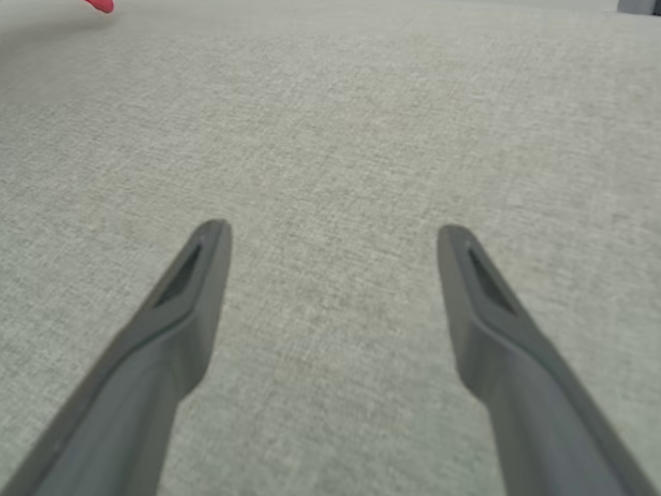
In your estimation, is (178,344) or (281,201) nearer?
(178,344)

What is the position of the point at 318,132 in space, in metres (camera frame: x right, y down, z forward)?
(-0.005, -0.046, 0.208)

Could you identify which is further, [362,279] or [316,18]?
[316,18]

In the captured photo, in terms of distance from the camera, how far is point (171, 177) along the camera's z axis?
7.89 inches

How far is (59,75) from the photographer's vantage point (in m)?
0.28

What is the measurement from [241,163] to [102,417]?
14.4cm

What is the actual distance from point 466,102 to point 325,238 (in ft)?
0.30

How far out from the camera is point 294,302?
152 millimetres

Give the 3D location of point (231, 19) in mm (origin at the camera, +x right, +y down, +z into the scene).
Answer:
(-60, -139, 312)

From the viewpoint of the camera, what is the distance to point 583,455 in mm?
64

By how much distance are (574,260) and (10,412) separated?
158mm

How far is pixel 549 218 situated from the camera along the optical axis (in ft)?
0.53

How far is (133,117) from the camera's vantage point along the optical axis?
237 millimetres

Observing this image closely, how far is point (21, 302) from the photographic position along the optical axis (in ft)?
0.54

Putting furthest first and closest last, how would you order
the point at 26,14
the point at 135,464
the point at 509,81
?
1. the point at 26,14
2. the point at 509,81
3. the point at 135,464

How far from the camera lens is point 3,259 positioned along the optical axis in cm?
18.1

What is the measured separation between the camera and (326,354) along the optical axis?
0.14 meters

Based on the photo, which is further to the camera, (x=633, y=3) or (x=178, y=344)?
(x=633, y=3)

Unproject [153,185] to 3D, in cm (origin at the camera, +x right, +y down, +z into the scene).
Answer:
(-6.6, -2.4, 19.8)

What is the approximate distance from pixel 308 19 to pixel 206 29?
62 mm

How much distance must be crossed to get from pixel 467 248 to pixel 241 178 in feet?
0.38

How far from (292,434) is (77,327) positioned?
0.07 m

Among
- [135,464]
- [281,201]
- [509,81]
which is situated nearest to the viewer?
[135,464]
